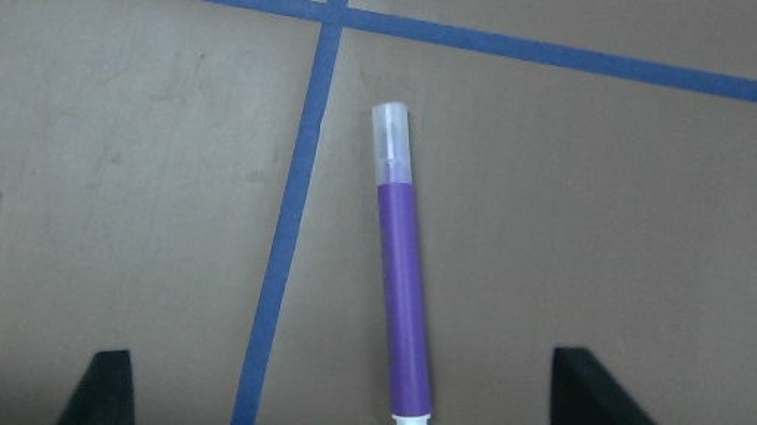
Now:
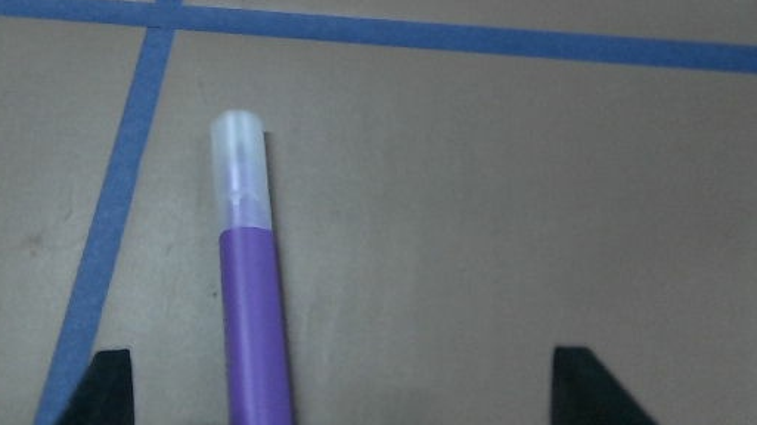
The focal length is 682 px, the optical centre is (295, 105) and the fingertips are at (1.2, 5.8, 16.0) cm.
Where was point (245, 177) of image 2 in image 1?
[396, 149]
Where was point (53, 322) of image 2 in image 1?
[270, 227]
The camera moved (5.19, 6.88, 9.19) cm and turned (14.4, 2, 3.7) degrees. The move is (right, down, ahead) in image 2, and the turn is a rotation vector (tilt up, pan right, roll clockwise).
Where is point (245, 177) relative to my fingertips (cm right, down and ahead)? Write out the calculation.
In image 1: (396, 149)
Lens distortion: small
With the camera's turn undone = (396, 149) rotated by (-14.4, -2, -3.7) degrees = (384, 321)
Shift in y = 321 − 177 = 144 px
Pixels from centre = 321 − 105 = 216 px
Depth = (focal length × move down − pixels from centre × move ahead) / shift = (682 × 6.88 − 216 × 9.19) / 144 = (4692.16 − 1985.04) / 144 = 2707.12 / 144 = 18.8 cm
Right of the camera = (x − centre x) × depth / focal length = (245 − 295) × 18.8 / 682 = -1.4 cm
Down from the camera = (y − centre y) × depth / focal length = (177 − 105) × 18.8 / 682 = 2.0 cm
From the fingertips = (right, down, depth) − fingertips = (-1.4, 2.0, 18.8) − (1.2, 5.8, 16.0) = (-2.6, -3.8, 2.8) cm
Is that point where the fingertips would close? no
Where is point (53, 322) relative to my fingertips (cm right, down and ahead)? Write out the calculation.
In image 1: (270, 227)
Lens distortion: small
With the camera's turn undone = (270, 227) rotated by (-14.4, -2, -3.7) degrees = (257, 419)
Shift in x = 257 − 53 = 204 px
Pixels from centre = 257 − 295 = -38 px
Depth = (focal length × move right − pixels from centre × move ahead) / shift = (682 × 5.19 − (-38) × 9.19) / 204 = (3539.58 − (-349.22)) / 204 = 3888.8 / 204 = 19.1 cm
Right of the camera = (x − centre x) × depth / focal length = (53 − 295) × 19.1 / 682 = -6.8 cm
Down from the camera = (y − centre y) × depth / focal length = (322 − 105) × 19.1 / 682 = 6.1 cm
From the fingertips = (right, down, depth) − fingertips = (-6.8, 6.1, 19.1) − (1.2, 5.8, 16.0) = (-8.0, 0.3, 3.1) cm
Is that point where the fingertips would close? no
